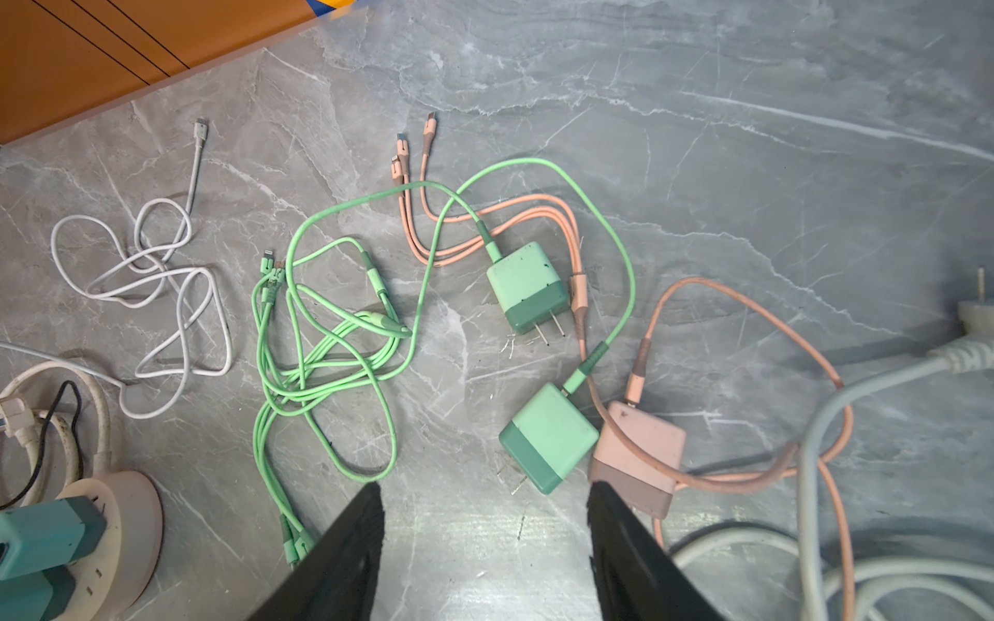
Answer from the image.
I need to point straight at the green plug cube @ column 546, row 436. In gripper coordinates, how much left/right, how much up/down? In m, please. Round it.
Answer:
right by 0.04 meters and down by 0.07 meters
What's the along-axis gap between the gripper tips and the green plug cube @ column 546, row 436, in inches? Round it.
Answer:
3 inches
